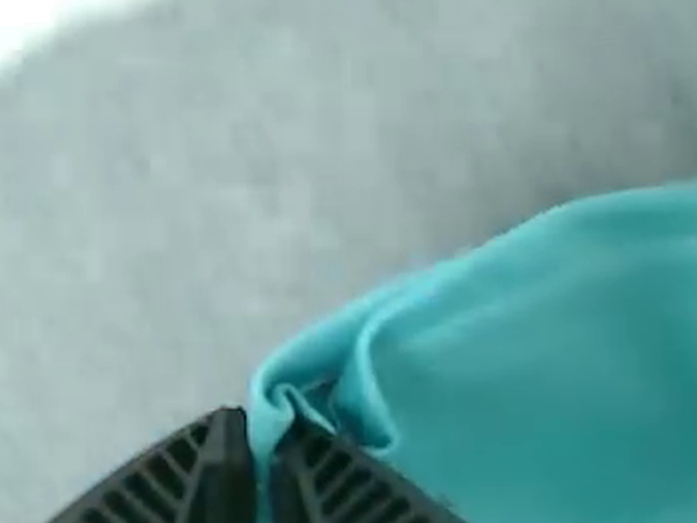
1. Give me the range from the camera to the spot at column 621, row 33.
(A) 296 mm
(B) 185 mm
(A) 296 mm
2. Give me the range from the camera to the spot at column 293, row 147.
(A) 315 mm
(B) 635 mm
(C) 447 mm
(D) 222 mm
(A) 315 mm
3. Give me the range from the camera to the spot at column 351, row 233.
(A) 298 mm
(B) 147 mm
(A) 298 mm
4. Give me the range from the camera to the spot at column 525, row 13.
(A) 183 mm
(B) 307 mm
(B) 307 mm
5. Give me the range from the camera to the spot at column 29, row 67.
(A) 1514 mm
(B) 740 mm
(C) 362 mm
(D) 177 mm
(C) 362 mm
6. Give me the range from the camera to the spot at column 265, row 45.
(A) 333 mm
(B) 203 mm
(A) 333 mm
